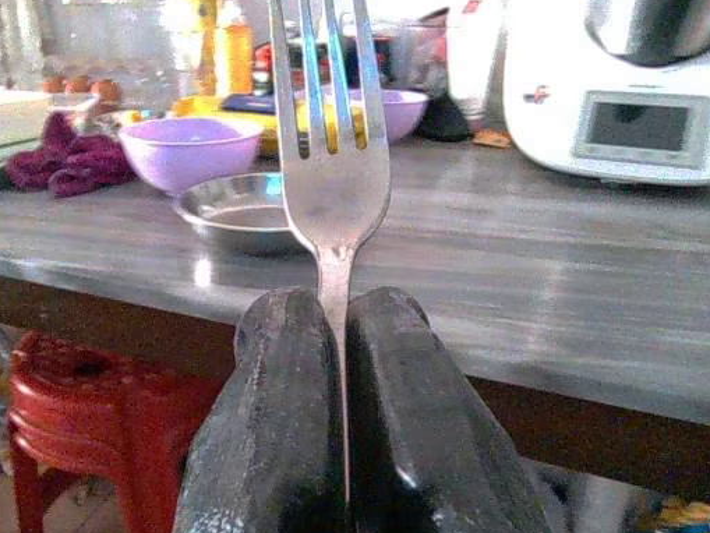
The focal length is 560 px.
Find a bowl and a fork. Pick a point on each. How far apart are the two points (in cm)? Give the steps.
Bowl: pixel (175, 152), depth ≈ 51.4 cm
Fork: pixel (336, 186), depth ≈ 11.8 cm
Offset across the image ≈ 15.6 cm
Depth offset = 51.4 - 11.8 = 39.6 cm
Total distance = sqrt(offset across the image^2 + depth offset^2) = sqrt(15.6^2 + 39.6^2) = 42.6 cm
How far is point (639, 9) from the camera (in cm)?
59.5
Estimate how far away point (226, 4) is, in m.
0.926
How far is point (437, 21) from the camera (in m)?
0.823
